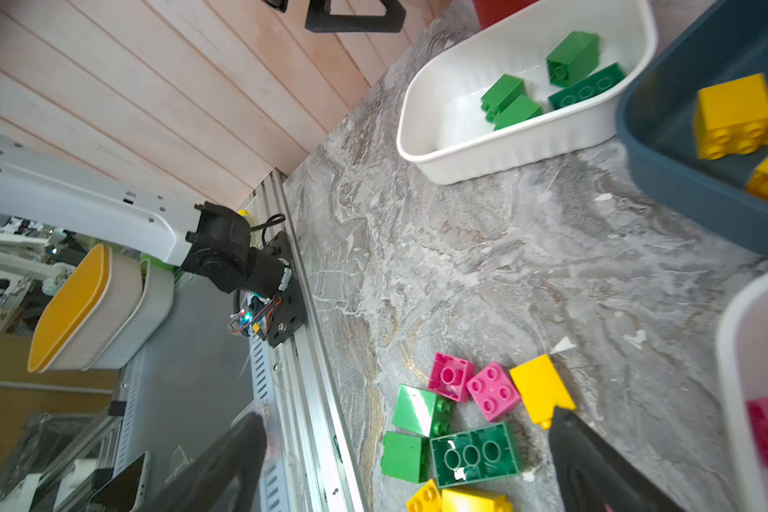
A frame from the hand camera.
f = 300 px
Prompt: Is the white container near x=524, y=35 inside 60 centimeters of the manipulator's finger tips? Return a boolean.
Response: True

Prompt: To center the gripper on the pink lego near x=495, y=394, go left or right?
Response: From what I can see, right.

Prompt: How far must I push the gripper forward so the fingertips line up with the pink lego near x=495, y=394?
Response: About 10.2 centimeters, forward only.

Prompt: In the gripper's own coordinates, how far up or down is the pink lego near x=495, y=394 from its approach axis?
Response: It's 10.7 centimeters down.

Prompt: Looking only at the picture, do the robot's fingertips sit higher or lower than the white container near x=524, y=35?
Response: The robot's fingertips are lower in the picture.

